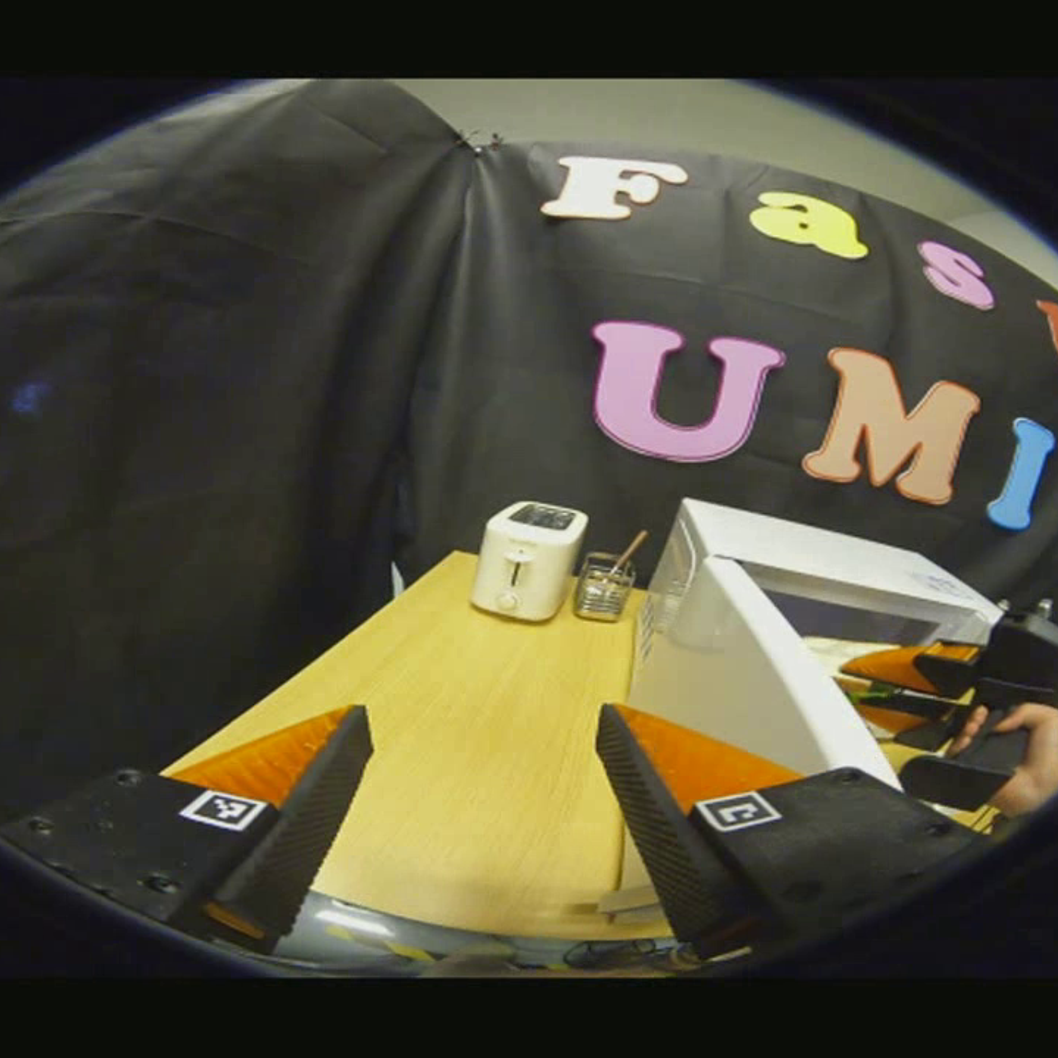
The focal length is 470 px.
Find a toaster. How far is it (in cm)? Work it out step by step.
Location: (525, 559)
Edge pixels: (481, 545), (570, 574)
Apparent span = sqrt((570 - 481)^2 + (574 - 545)^2) = 94 px
Physical span: about 12.6 cm
Depth = focal length * physical span / apparent span = 470 * 12.6 / 94 = 63.0 cm
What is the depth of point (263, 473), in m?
0.52
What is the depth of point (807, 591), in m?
0.35
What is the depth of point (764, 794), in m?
0.07
